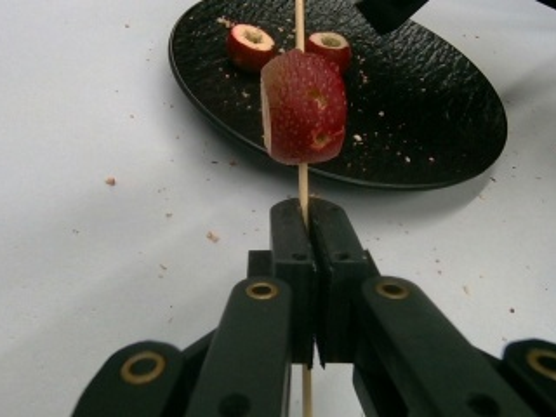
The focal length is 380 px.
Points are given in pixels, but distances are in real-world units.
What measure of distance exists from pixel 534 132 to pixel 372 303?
0.27m

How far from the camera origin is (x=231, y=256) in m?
0.16

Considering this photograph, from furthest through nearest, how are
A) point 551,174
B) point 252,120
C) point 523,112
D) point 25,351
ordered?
point 523,112
point 551,174
point 252,120
point 25,351

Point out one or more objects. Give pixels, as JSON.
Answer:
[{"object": "thin wooden skewer", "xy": [301, 178]}]

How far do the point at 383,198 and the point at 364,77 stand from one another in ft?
0.33

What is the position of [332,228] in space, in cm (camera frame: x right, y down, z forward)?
(1.3, 0.5, 9.0)

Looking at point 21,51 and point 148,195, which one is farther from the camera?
point 21,51

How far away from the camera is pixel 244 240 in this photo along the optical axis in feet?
0.54

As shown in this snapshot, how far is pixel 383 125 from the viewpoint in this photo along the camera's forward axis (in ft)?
0.73

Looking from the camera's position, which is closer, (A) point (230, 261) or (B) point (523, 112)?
(A) point (230, 261)

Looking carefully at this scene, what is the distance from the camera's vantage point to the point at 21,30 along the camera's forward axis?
228mm

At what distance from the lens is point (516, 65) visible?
340 millimetres

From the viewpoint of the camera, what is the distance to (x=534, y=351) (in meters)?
0.06

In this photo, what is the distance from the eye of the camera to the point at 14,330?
4.85 inches

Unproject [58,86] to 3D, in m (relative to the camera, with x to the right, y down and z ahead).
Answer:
(-0.122, -0.068, 0.203)

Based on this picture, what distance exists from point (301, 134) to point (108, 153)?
12.6 centimetres

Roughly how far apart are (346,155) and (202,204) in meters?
0.08

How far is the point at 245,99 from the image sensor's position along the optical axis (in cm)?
20.7
